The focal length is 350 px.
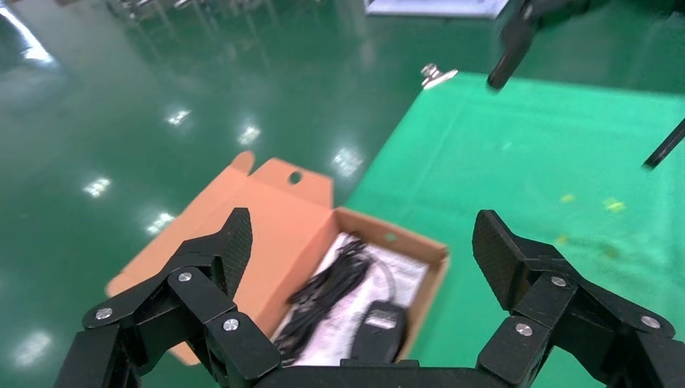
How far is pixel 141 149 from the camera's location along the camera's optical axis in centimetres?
82.4

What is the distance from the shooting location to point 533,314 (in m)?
0.091

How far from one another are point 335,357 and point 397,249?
166mm

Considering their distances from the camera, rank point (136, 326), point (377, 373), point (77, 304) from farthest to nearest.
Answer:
1. point (77, 304)
2. point (136, 326)
3. point (377, 373)

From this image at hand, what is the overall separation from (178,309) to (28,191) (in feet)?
3.244

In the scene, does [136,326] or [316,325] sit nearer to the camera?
[136,326]

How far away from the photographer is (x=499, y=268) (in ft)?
0.439

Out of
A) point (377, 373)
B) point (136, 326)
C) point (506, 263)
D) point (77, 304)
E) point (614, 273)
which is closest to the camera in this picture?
point (377, 373)

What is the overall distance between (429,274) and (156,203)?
53.7 centimetres

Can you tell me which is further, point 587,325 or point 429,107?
point 429,107

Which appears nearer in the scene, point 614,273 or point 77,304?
point 614,273

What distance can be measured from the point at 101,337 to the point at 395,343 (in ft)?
1.198

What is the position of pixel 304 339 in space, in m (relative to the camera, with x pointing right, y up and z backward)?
(-0.050, -0.182, -0.450)

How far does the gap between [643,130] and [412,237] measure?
42.3 centimetres

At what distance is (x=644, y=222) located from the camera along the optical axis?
1.500ft

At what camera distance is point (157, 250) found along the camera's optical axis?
53.3cm

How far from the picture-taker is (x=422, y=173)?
0.593m

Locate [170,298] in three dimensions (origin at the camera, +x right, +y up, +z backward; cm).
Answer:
(-5.2, -3.0, -10.6)

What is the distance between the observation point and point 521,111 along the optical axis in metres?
0.639

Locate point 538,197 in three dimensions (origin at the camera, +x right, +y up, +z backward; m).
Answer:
(0.287, 0.001, -0.515)

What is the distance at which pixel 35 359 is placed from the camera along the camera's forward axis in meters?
0.514

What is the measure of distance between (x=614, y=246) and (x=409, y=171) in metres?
0.301

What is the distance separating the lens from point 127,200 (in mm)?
706
